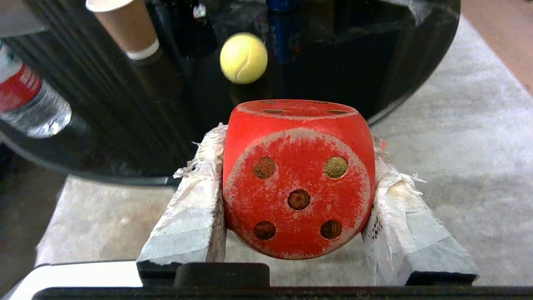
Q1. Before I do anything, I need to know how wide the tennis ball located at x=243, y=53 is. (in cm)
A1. It's about 6.4 centimetres across.

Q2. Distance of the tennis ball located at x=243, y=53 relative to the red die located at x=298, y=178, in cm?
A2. Looks like 29.2 centimetres.

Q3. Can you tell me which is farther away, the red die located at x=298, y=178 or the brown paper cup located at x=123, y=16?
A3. The brown paper cup is further.

